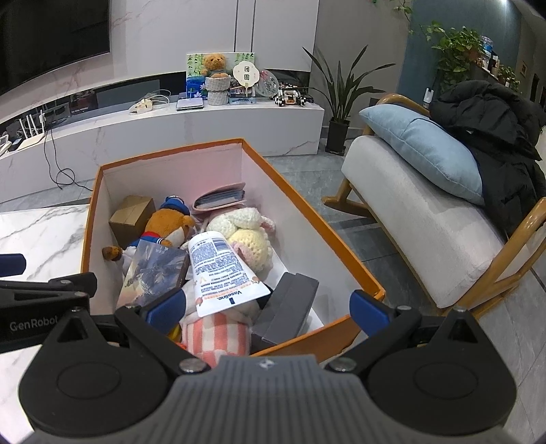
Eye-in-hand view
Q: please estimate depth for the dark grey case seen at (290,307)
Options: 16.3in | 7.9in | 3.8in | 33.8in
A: 7.9in
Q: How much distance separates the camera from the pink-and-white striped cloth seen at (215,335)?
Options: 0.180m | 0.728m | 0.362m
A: 0.180m
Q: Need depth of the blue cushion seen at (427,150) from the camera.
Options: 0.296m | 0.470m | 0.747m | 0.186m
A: 0.470m
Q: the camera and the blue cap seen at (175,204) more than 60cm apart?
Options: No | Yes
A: No
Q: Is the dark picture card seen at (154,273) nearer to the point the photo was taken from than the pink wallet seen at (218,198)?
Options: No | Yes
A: Yes
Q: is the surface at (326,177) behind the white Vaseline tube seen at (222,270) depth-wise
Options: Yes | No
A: Yes
